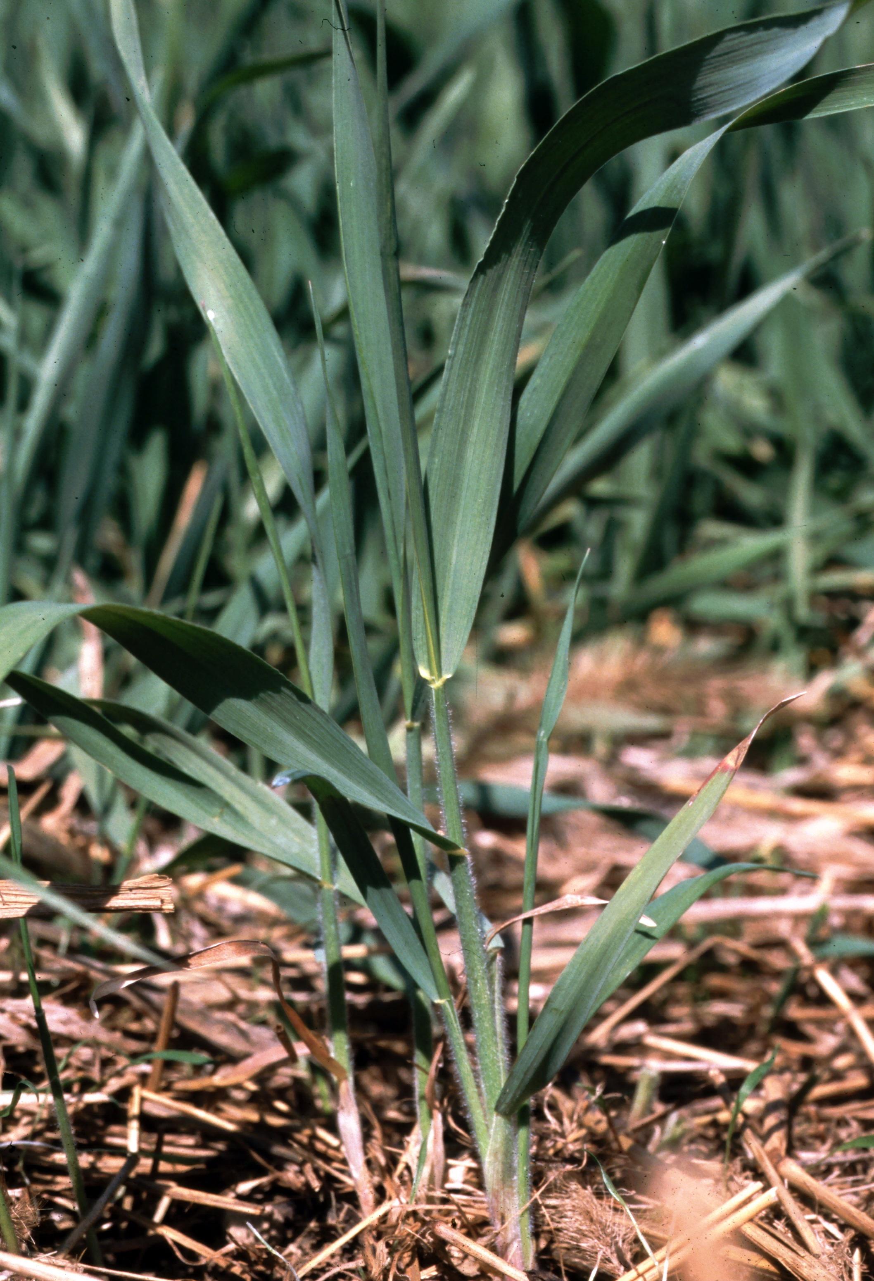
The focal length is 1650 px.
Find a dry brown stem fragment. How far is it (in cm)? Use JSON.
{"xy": [783, 1194], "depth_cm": 34.2}
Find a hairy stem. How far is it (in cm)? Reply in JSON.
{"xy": [469, 911], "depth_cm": 32.0}
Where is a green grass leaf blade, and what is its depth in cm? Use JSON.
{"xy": [531, 878], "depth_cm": 31.8}
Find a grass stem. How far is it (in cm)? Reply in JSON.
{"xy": [46, 1046], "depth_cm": 32.0}
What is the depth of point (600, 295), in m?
0.320
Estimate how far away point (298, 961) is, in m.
0.433
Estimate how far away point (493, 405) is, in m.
0.316
